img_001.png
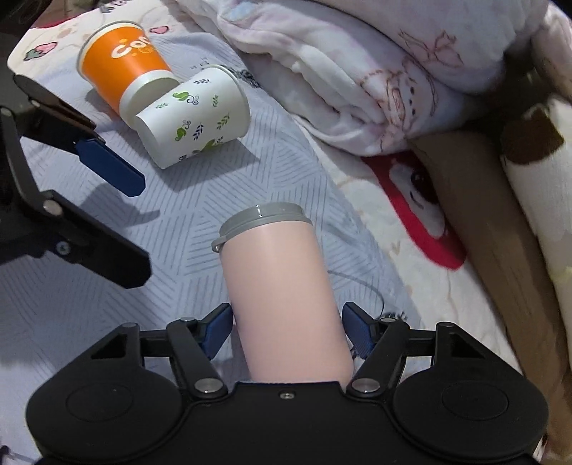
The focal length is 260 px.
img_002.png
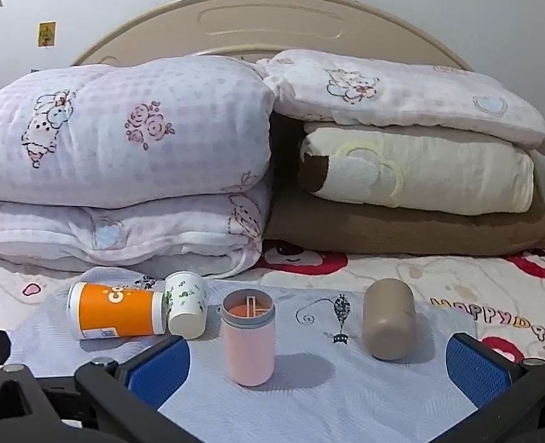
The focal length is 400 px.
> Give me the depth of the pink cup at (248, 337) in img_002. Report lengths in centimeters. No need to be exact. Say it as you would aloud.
Forty-three centimetres.
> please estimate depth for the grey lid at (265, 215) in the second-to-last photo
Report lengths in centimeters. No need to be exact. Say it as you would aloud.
Thirteen centimetres.
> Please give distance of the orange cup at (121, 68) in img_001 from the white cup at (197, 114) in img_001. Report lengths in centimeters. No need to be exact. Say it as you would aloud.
Nine centimetres.
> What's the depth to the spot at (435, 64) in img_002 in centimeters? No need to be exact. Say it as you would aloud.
One hundred three centimetres.
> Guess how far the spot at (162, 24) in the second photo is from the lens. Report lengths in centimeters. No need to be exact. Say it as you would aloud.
One hundred six centimetres.
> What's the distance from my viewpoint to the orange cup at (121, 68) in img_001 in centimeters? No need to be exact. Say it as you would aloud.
Sixteen centimetres.
